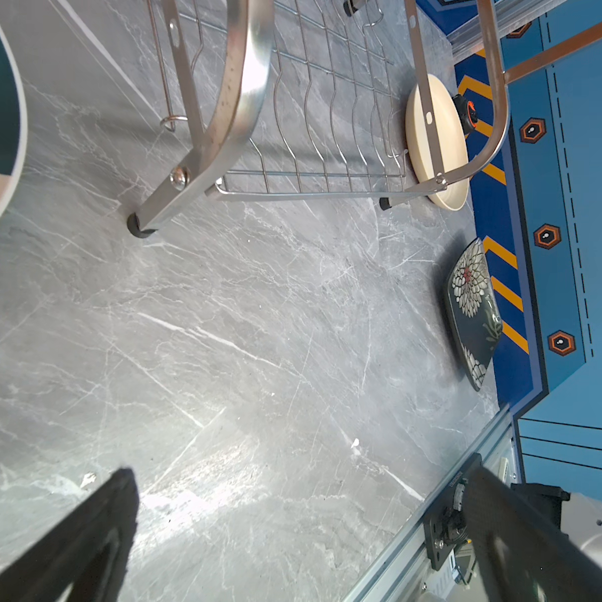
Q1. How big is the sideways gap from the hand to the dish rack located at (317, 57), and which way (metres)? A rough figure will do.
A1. Right by 0.02 metres.

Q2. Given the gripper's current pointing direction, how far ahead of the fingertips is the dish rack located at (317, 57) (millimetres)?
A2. Approx. 378 millimetres.

